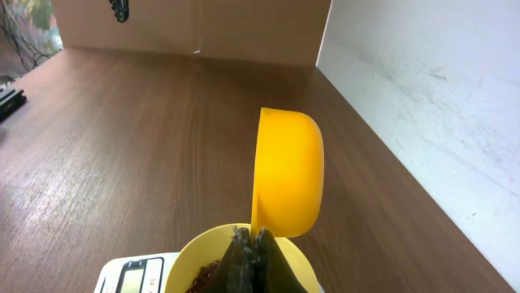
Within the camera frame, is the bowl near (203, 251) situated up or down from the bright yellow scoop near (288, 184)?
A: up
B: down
B: down
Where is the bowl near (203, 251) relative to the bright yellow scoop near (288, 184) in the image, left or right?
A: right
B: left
B: left
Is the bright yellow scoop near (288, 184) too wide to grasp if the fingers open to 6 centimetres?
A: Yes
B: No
B: No
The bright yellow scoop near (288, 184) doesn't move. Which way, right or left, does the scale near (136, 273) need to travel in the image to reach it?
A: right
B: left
A: right
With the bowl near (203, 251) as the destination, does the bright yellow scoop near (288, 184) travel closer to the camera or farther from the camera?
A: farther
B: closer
A: farther
